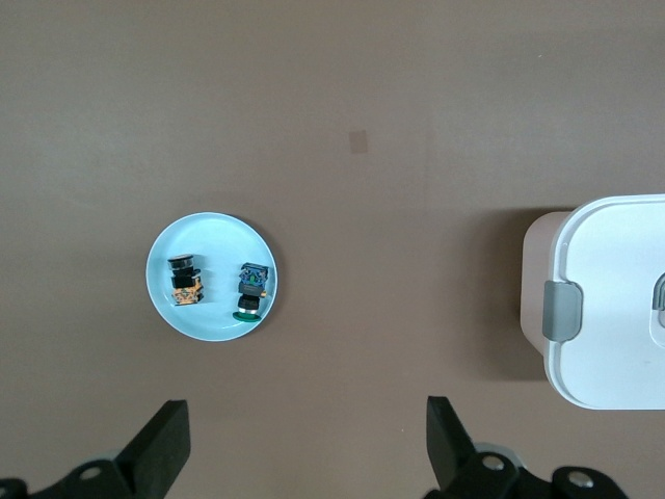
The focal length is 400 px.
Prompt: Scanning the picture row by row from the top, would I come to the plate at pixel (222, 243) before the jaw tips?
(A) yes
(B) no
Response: A

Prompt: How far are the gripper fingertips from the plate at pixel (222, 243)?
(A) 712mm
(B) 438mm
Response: B

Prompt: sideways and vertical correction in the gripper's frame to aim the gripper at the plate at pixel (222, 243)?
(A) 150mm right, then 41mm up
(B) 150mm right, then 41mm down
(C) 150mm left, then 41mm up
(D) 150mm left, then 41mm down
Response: C

